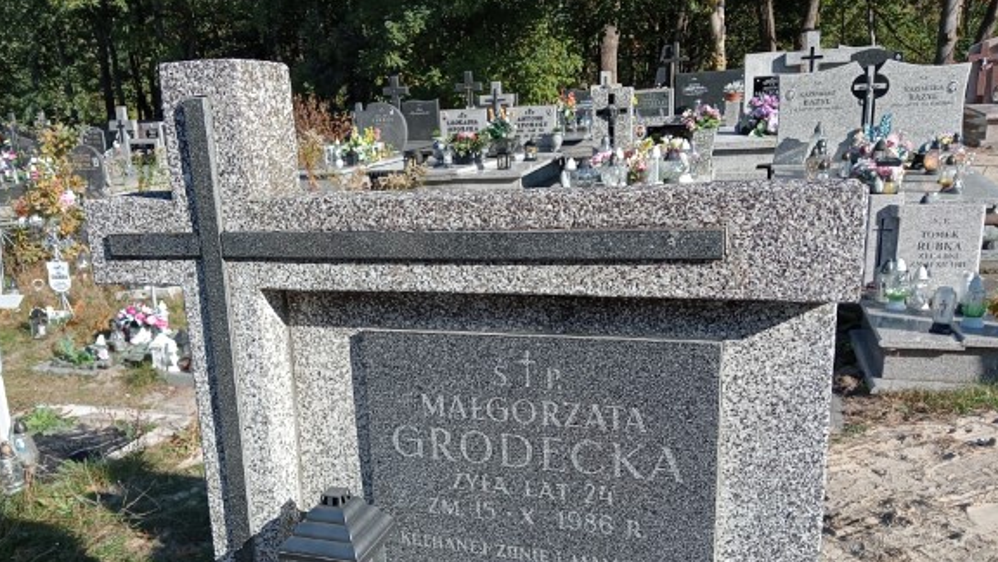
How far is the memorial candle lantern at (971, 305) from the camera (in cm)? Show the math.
Endpoints: (974, 273), (974, 329)
Real size ~ 23.3 cm
Size in the image = 329 - 273 = 56 px
Focal length ~ 890 px
Distance from the camera = focal length * real size / size in the image = 890 * 23.3 / 56 = 370.3 cm
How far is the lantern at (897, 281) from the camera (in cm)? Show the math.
Endpoints: (899, 258), (893, 310)
Real size ~ 24.0 cm
Size in the image = sqrt((899 - 893)**2 + (310 - 258)**2) = 52 px
Distance from the camera = focal length * real size / size in the image = 890 * 24.0 / 52 = 410.8 cm
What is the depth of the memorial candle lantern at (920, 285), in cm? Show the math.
Endpoints: (923, 265), (916, 311)
Real size ~ 23.3 cm
Size in the image = sqrt((923 - 916)**2 + (311 - 265)**2) = 47 px
Distance from the camera = focal length * real size / size in the image = 890 * 23.3 / 47 = 441.2 cm
